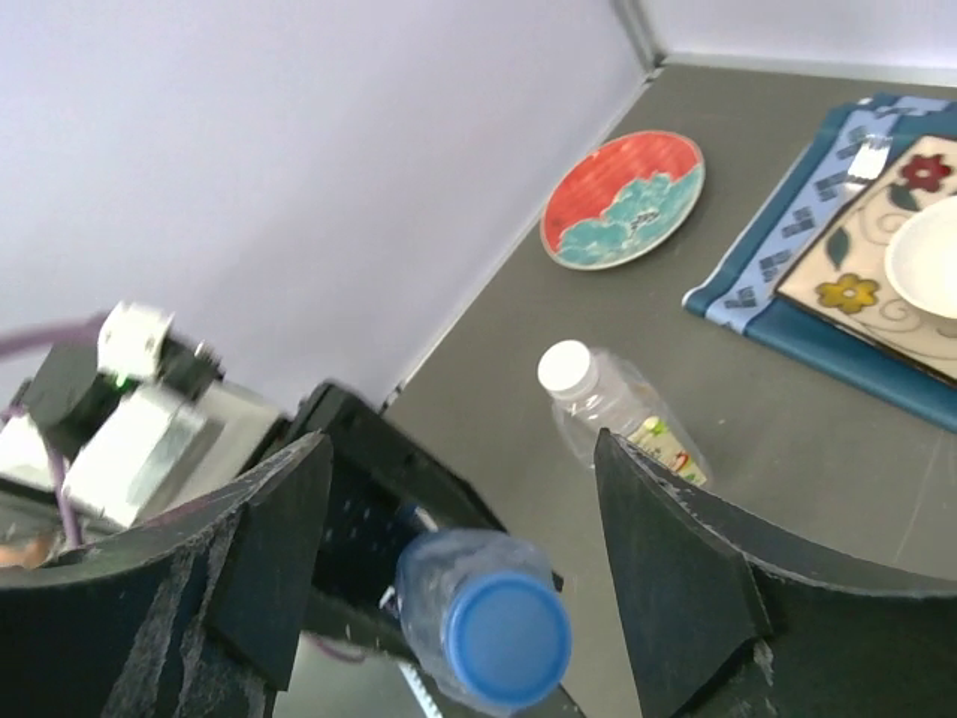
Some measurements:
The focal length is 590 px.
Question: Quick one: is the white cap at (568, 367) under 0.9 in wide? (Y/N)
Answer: N

